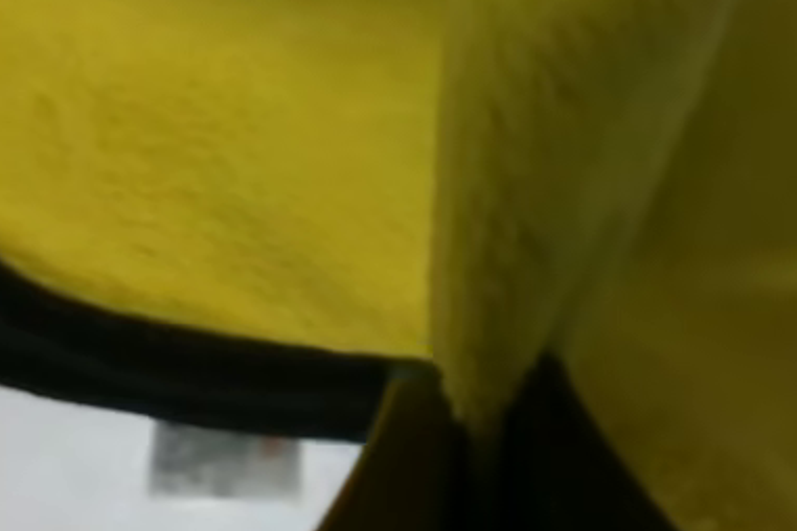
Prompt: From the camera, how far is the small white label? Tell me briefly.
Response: Roughly 21cm from the viewpoint.

